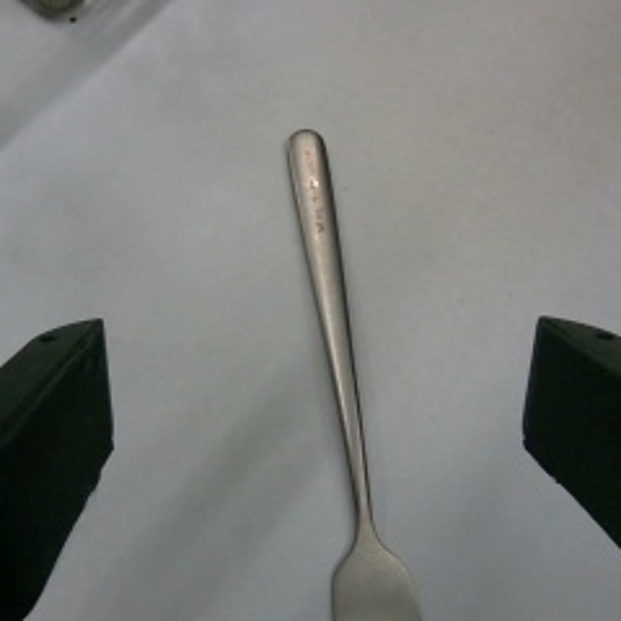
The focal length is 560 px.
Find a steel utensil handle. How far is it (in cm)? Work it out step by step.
Pixel: (309, 174)
Endpoints: (302, 130), (368, 526)
Span in pixels = √((368 − 302)² + (526 − 130)²) = 401 px
Actual span ≈ 12.8 cm
Depth = focal length × actual span ÷ span in pixels = 560 × 12.8 ÷ 401 = 17.9 cm
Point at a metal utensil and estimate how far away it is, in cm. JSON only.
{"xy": [371, 586], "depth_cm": 15.8}
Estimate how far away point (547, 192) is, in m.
0.189
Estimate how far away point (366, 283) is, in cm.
18.0
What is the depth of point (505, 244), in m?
0.184
